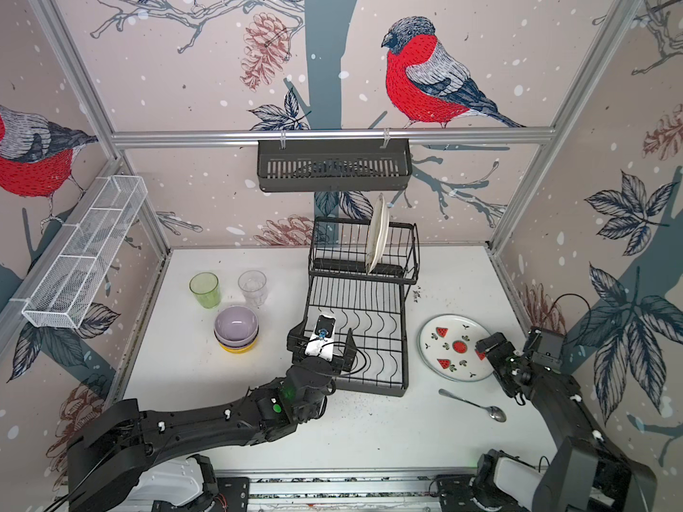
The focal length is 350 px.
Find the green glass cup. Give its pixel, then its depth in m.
(204, 286), 1.027 m
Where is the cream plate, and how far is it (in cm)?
(378, 239), 76.7 cm
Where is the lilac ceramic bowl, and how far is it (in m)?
(237, 326), 0.959 m
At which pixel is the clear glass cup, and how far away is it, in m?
(252, 283), 1.086 m
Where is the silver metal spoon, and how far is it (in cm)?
(497, 413), 86.7 cm
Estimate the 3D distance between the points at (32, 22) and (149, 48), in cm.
21.8
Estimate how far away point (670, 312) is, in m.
0.64
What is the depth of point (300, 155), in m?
0.96
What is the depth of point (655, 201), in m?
0.66
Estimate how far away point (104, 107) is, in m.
0.90
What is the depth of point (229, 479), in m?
0.76
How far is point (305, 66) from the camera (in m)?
0.85
